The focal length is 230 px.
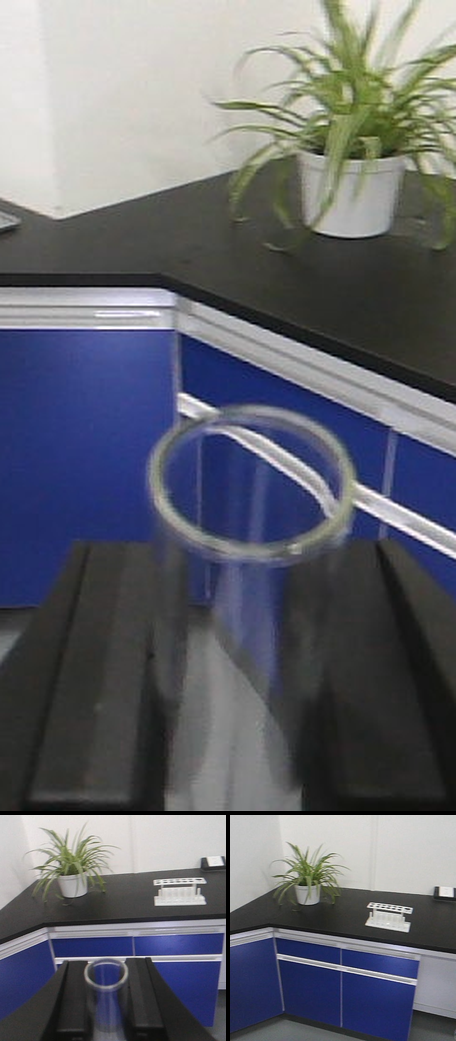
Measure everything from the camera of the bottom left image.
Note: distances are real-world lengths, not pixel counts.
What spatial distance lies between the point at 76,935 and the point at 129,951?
255 mm

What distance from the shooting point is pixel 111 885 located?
1379 millimetres

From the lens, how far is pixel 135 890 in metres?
1.272

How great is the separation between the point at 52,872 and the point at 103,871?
500 mm

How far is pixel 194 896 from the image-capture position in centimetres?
105.7

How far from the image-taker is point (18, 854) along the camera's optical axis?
1401 mm

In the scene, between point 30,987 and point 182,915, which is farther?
point 30,987

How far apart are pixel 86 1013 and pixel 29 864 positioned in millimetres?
1642

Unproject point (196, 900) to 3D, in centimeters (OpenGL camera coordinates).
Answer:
(37.1, 12.2, -104.9)

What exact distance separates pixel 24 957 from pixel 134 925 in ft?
1.665

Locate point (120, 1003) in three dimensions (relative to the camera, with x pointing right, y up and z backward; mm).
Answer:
(3, -28, -89)

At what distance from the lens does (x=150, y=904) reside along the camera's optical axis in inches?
42.40

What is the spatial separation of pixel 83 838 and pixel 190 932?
954 mm

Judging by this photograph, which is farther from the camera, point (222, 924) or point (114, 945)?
point (114, 945)

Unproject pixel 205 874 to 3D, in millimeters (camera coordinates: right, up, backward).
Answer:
(562, 324, -1417)

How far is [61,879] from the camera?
1.200 meters

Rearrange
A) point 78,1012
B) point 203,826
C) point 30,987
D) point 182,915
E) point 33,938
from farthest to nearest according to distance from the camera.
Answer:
1. point 203,826
2. point 30,987
3. point 33,938
4. point 182,915
5. point 78,1012

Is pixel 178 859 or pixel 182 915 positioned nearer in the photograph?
pixel 182 915

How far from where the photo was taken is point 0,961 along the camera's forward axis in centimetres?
95.8

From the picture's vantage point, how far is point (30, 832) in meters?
1.514

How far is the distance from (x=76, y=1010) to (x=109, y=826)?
154.8 centimetres

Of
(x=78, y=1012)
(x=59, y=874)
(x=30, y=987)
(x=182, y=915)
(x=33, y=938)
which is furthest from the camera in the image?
(x=59, y=874)

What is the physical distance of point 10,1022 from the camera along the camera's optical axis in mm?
69
